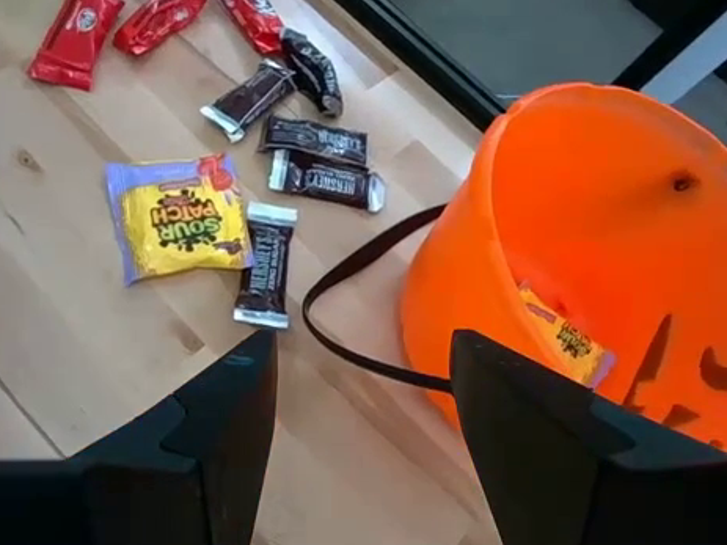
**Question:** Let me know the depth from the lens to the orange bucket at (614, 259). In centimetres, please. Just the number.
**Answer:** 32

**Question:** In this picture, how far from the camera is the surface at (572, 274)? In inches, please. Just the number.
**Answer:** 13

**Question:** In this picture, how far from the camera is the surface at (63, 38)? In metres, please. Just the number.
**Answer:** 0.32

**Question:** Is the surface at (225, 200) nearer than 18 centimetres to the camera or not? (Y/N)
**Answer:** N

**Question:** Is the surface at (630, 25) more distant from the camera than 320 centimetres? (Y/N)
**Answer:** N

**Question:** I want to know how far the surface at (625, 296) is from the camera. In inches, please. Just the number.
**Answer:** 13

